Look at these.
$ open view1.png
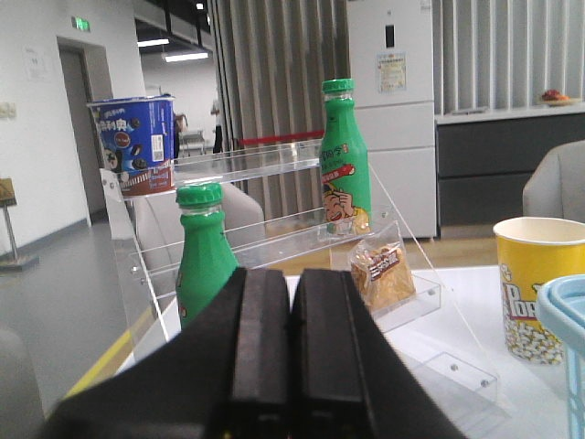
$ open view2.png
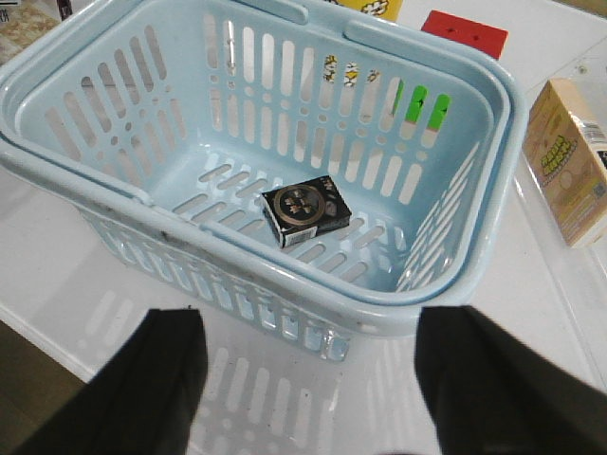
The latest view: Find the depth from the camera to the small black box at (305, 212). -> 437 millimetres.
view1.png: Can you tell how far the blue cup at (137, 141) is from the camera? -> 463 millimetres.
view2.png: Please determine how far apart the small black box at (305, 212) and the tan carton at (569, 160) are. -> 259 millimetres.
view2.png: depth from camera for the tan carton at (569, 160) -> 453 millimetres.
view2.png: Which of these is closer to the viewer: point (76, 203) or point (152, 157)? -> Point (76, 203).
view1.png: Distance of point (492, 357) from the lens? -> 636 millimetres.
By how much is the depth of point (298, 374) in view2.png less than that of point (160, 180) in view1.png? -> 119 millimetres.
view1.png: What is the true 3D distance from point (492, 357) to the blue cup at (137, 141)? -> 550 millimetres.
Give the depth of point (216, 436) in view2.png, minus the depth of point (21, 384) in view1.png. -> -440 millimetres.
